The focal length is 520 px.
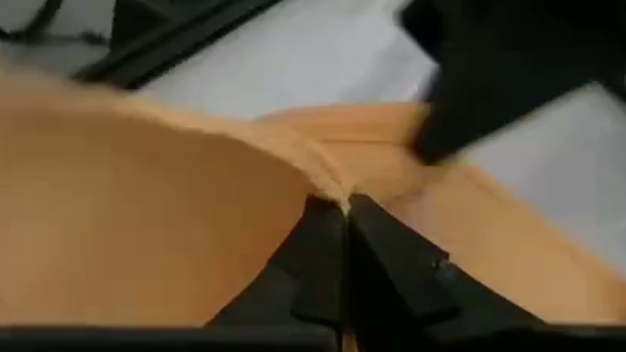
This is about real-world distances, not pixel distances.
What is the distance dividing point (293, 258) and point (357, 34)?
37.3cm

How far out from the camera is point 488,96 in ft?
0.538

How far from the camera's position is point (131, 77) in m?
0.305

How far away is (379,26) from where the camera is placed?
442 millimetres

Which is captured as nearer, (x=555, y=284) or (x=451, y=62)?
(x=451, y=62)

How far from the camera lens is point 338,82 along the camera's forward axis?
0.385m

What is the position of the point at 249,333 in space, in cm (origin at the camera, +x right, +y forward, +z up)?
(-0.4, 3.6, -1.1)

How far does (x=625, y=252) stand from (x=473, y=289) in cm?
41.0

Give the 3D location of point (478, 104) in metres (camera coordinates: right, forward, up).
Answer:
(0.053, 0.164, 0.023)

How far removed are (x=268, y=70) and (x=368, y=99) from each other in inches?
3.13

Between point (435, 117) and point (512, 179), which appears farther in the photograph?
point (512, 179)

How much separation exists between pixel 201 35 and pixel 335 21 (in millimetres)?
126

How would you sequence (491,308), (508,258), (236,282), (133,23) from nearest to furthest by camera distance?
(491,308) → (236,282) → (508,258) → (133,23)

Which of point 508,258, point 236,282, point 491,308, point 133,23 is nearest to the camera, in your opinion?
point 491,308

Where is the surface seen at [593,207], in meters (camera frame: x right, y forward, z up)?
(0.225, 0.423, -0.025)

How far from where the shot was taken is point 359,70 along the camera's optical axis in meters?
0.402

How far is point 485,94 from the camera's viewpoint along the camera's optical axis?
164 millimetres

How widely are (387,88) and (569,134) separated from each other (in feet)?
0.601

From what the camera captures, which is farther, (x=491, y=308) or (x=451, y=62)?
(x=451, y=62)

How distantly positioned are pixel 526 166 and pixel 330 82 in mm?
173

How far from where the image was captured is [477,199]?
37.7 cm

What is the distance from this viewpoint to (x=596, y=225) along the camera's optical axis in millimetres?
414

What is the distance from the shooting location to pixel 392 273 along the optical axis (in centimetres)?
7.3
